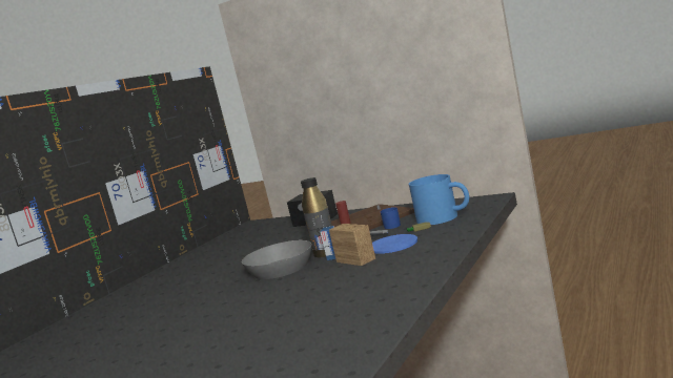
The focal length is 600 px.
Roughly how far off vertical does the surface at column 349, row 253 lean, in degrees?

0 degrees

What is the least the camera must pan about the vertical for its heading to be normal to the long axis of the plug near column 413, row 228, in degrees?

4 degrees

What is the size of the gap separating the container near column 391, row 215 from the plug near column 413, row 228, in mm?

52 millimetres

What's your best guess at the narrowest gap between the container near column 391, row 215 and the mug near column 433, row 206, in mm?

33 millimetres

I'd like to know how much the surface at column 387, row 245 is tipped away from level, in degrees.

1 degree

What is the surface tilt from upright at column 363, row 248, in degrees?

1 degree

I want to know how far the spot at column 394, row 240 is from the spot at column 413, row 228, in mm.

61 millimetres

